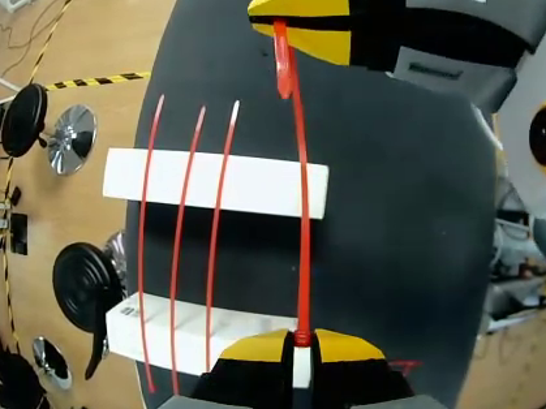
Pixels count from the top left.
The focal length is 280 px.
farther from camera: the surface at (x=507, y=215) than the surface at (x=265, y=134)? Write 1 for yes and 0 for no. 1
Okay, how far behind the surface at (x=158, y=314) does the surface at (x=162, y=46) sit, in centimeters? 8.7 centimetres
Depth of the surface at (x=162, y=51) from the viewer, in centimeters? 42.2 centimetres
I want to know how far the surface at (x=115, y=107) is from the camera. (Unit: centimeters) 120.0 centimetres
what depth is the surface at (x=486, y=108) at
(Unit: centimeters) 10.3 centimetres
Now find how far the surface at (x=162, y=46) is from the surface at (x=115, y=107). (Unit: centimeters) 101.2 centimetres
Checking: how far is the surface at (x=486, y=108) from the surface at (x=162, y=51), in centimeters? 50.4 centimetres
